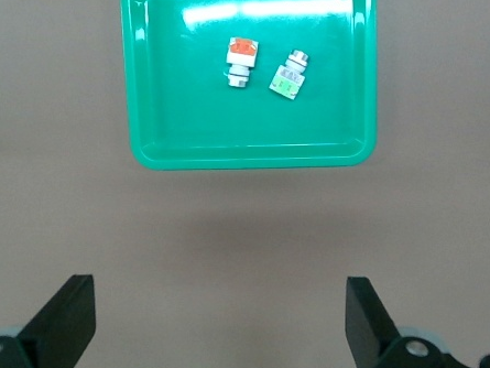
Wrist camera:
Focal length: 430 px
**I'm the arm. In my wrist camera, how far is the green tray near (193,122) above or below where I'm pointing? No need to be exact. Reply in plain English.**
Estimate: 3 cm up.

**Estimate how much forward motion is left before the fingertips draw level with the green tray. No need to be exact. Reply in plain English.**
The green tray: 44 cm.

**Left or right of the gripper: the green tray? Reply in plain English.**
Going by the photo, left.

